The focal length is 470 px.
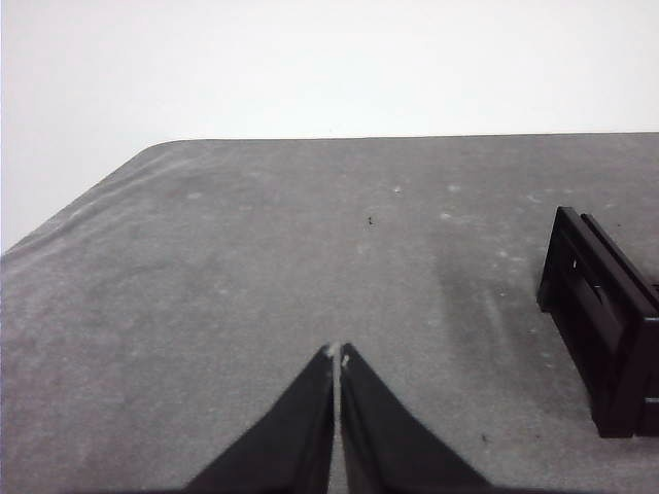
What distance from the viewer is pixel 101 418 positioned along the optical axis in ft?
0.894

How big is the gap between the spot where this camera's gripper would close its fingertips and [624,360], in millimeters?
174

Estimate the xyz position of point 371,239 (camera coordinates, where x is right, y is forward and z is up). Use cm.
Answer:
(3.2, 44.2, 0.8)

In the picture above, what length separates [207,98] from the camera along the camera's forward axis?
0.701 meters

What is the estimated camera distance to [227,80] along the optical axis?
68.8 cm

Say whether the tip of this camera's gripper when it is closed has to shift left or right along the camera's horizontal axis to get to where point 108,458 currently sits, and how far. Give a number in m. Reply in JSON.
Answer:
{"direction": "left", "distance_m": 0.122}

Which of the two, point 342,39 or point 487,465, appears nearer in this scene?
point 487,465

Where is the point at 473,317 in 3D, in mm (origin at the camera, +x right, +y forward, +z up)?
(98, 337, -50)

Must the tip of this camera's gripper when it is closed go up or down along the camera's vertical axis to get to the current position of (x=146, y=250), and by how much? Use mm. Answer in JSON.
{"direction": "up", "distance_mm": 27}

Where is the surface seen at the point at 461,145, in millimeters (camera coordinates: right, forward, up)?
(178, 670, 146)

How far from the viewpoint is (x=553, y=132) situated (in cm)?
69.2

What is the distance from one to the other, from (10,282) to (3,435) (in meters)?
0.186

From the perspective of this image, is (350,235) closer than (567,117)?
Yes

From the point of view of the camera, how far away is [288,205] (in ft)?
1.699

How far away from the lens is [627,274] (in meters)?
0.241

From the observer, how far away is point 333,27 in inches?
25.47

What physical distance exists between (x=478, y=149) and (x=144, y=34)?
499 mm

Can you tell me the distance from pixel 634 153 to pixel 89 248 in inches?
25.81

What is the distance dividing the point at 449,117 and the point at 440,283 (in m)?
0.394

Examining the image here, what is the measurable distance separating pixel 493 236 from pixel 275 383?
25.5 cm

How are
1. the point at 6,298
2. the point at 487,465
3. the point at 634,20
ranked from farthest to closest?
the point at 634,20 > the point at 6,298 > the point at 487,465

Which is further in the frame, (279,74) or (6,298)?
(279,74)

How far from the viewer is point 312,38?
0.655 meters

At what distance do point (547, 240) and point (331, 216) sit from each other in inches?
8.19

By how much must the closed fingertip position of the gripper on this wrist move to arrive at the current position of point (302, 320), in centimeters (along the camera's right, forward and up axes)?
(-2.7, 21.9, -2.4)

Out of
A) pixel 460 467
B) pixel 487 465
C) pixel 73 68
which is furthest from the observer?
pixel 73 68

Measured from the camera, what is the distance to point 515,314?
0.339 m
